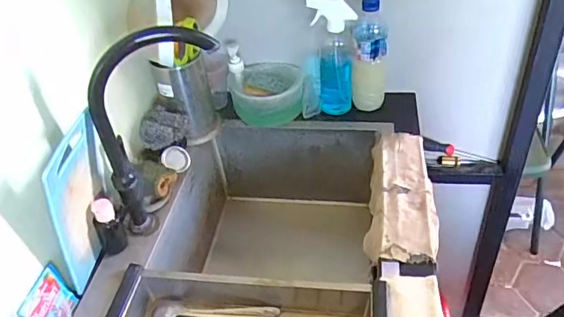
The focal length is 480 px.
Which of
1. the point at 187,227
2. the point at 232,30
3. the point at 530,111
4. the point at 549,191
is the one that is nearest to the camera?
the point at 187,227

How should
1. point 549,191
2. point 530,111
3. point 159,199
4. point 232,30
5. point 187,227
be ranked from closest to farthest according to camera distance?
point 159,199, point 187,227, point 530,111, point 232,30, point 549,191

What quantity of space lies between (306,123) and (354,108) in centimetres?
12.2

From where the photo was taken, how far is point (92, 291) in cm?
70.1

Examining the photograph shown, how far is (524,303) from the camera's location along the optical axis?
176.8 cm

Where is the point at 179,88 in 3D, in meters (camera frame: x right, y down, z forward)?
(-0.185, -0.127, 0.872)

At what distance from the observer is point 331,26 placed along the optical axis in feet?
2.867

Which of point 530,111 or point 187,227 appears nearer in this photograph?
point 187,227

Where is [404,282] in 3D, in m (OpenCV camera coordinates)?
(0.171, 0.173, 0.673)

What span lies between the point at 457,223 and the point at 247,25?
745 mm

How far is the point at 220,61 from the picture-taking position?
3.337 ft

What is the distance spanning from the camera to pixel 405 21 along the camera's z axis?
3.375 ft

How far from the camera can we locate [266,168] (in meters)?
1.039

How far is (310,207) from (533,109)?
55.1cm

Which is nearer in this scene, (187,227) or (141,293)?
(141,293)

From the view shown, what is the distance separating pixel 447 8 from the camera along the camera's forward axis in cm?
102.2

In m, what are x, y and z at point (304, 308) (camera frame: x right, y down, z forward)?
(0.032, 0.220, 0.705)

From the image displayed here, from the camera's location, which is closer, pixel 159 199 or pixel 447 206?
pixel 159 199

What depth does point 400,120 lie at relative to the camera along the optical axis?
94.9cm

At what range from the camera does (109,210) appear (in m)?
0.708

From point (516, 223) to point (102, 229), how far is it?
1.751 metres

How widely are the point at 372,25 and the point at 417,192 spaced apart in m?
0.315

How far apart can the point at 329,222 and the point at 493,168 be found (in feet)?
1.348
